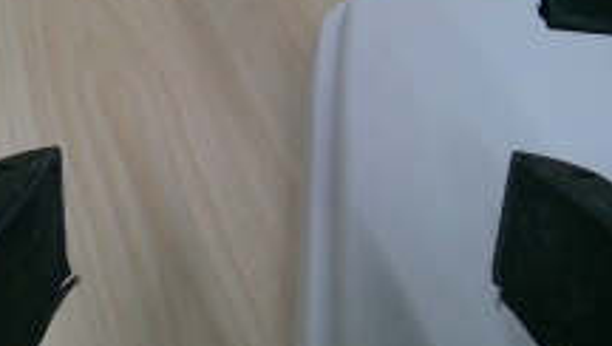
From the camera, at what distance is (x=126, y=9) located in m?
0.183

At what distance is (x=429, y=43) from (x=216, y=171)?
0.064 meters

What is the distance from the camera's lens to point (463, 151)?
0.148 m

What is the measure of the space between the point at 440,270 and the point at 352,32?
0.206 feet

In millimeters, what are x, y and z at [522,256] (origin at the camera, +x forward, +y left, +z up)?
(95, -31, -12)

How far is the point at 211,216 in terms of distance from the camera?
16.1cm

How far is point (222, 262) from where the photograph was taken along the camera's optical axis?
15.7cm

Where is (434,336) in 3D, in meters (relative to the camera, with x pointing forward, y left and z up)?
(0.130, -0.025, -0.033)

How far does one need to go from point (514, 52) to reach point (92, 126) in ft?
0.371

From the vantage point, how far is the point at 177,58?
17.9 cm

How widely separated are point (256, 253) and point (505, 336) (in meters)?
0.060

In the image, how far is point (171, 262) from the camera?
154 mm

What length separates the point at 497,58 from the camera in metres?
0.161

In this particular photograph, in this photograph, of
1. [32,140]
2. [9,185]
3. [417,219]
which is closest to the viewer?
[9,185]

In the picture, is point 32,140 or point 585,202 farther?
point 32,140

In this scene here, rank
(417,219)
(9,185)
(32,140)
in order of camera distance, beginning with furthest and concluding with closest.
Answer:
(32,140)
(417,219)
(9,185)

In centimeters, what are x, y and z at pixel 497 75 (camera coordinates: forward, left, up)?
(15.9, -4.6, 2.4)

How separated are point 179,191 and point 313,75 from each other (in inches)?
1.86

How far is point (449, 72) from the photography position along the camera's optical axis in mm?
157

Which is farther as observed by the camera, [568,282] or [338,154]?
[338,154]

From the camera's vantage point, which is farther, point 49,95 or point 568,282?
point 49,95

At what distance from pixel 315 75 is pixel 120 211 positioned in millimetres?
63

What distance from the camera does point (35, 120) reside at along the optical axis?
164 millimetres
